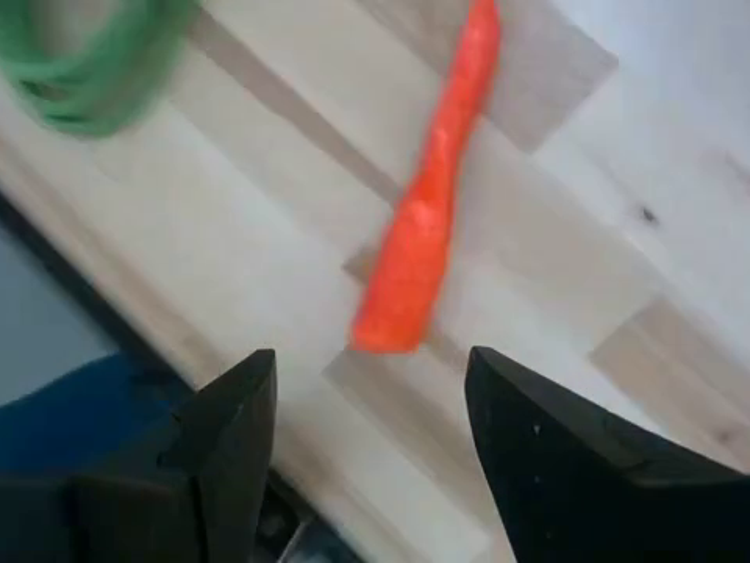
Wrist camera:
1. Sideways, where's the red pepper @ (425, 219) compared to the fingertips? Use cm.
I'd say 2.9 cm right.
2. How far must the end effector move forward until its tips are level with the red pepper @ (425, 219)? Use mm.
Looks like 100 mm.
